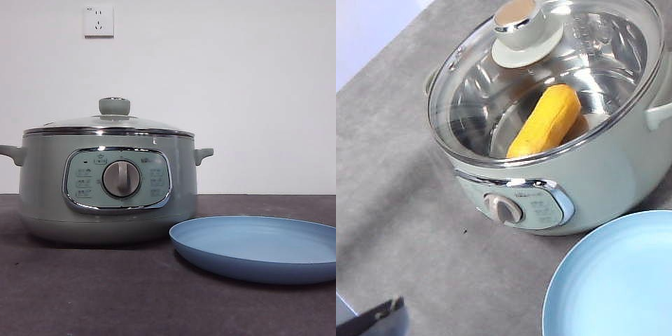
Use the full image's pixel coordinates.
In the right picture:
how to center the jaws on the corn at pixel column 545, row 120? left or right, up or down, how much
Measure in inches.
Left by 0.5 in / up by 0.5 in.
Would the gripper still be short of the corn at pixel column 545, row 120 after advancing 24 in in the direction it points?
No.
